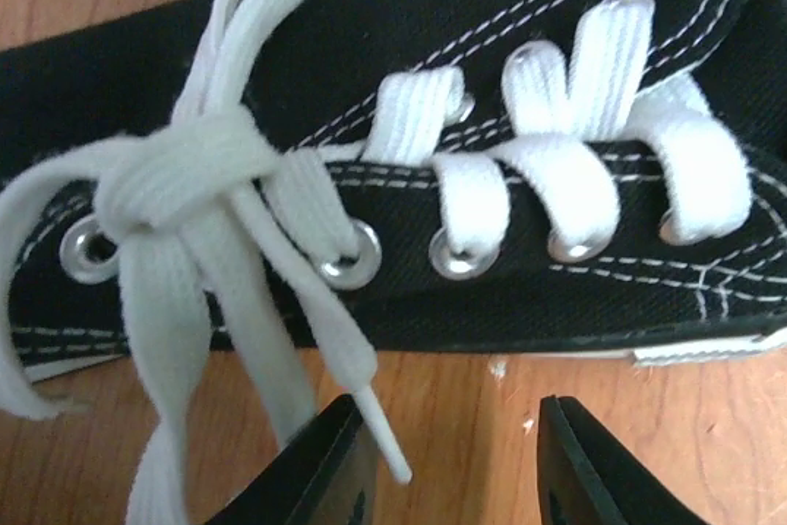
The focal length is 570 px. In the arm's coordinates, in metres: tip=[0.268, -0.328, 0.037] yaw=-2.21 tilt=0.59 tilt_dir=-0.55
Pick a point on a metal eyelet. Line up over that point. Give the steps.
Metal eyelet: pixel (84, 266)
Going straight down, the gripper lands at: (465, 406)
Gap right in the image ~ -0.048 m
Gap up in the image ~ 0.025 m
Image right, in the arm's axes = (cos(yaw), sin(yaw)) = (cos(-2.21), sin(-2.21)) = (-0.597, -0.803)
Image up, in the arm's axes = (-sin(yaw), cos(yaw)) = (0.803, -0.597)
Move = gap right * image right + gap up * image up = -0.048 * (-0.597, -0.803) + 0.025 * (0.803, -0.597) = (0.049, 0.024) m
Target = tip + move = (0.268, -0.328) + (0.049, 0.024) = (0.317, -0.304) m
Length of the move = sqrt(0.049**2 + 0.024**2) = 0.055 m
Lined up before moving (within 0.02 m)? 0.055 >= 0.02, so no
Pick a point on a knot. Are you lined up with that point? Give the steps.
Knot: pixel (171, 171)
Going straight down, the gripper lands at: (465, 406)
Gap right in the image ~ -0.029 m
Gap up in the image ~ 0.034 m
Image right, in the arm's axes = (cos(yaw), sin(yaw)) = (cos(-2.21), sin(-2.21)) = (-0.597, -0.803)
Image up, in the arm's axes = (-sin(yaw), cos(yaw)) = (0.803, -0.597)
Move = gap right * image right + gap up * image up = -0.029 * (-0.597, -0.803) + 0.034 * (0.803, -0.597) = (0.045, 0.003) m
Target = tip + move = (0.268, -0.328) + (0.045, 0.003) = (0.313, -0.325) m
Length of the move = sqrt(0.045**2 + 0.003**2) = 0.045 m
Lined up (within 0.02 m)? 0.045 >= 0.02, so no
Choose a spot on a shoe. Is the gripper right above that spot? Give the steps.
Shoe: pixel (672, 196)
Going straight down, the gripper lands at: (465, 406)
Gap right in the image ~ 0.029 m
Gap up in the image ~ 0.034 m
Image right, in the arm's axes = (cos(yaw), sin(yaw)) = (cos(-2.21), sin(-2.21)) = (-0.597, -0.803)
Image up, in the arm's axes = (-sin(yaw), cos(yaw)) = (0.803, -0.597)
Move = gap right * image right + gap up * image up = 0.029 * (-0.597, -0.803) + 0.034 * (0.803, -0.597) = (0.010, -0.044) m
Target = tip + move = (0.268, -0.328) + (0.010, -0.044) = (0.278, -0.372) m
Length of the move = sqrt(0.010**2 + (-0.044)**2) = 0.045 m
Lined up (within 0.02 m)? 0.045 >= 0.02, so no
